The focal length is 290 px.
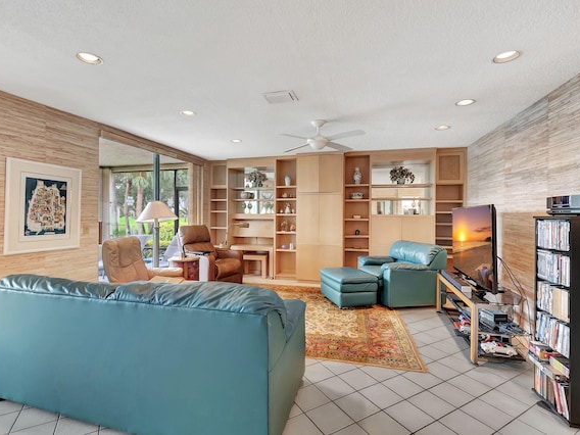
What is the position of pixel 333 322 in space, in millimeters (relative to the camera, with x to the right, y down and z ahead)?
(519, 1262, 3552)

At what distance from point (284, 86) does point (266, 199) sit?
12.2ft

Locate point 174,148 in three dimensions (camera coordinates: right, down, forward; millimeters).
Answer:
(-2085, -1239, 5197)

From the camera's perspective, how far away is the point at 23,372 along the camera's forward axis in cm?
182

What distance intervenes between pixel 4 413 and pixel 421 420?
2.68 m

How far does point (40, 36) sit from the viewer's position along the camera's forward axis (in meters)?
1.83

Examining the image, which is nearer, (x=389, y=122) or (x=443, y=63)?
(x=443, y=63)

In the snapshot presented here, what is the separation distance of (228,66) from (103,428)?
2.59 meters

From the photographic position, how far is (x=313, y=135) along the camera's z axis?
4.22 metres

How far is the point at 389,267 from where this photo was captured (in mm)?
4064

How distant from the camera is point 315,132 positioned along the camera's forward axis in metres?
4.09

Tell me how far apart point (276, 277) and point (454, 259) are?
10.6ft

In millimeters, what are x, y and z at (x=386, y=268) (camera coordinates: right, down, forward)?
(1333, 699, 4099)

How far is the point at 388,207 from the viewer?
5498mm

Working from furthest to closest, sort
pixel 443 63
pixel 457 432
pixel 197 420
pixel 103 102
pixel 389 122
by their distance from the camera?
pixel 389 122
pixel 103 102
pixel 443 63
pixel 457 432
pixel 197 420

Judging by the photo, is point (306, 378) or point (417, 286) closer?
point (306, 378)

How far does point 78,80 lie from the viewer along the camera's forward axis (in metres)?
2.46

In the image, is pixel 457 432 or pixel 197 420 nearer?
pixel 197 420

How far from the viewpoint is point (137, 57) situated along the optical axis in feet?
6.93

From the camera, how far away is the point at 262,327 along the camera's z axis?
1407mm

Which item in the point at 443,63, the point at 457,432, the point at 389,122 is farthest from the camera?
the point at 389,122

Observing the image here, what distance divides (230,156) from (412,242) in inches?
148

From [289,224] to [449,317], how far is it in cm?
340
